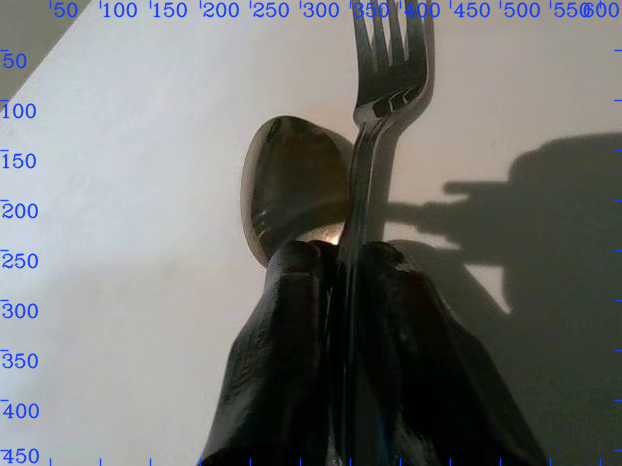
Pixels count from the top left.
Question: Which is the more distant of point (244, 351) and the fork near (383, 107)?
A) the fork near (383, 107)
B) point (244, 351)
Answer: A

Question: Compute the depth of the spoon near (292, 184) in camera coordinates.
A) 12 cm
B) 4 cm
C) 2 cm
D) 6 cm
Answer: A

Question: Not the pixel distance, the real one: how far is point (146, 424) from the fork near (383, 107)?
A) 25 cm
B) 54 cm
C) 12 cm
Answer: C

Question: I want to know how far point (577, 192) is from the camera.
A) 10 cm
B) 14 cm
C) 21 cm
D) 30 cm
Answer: A

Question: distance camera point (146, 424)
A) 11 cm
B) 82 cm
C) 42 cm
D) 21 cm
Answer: A

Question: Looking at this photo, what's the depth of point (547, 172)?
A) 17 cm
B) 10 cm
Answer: B

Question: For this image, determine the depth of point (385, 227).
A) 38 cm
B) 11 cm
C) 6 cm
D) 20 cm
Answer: B

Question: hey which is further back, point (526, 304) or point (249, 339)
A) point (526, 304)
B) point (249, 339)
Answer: A

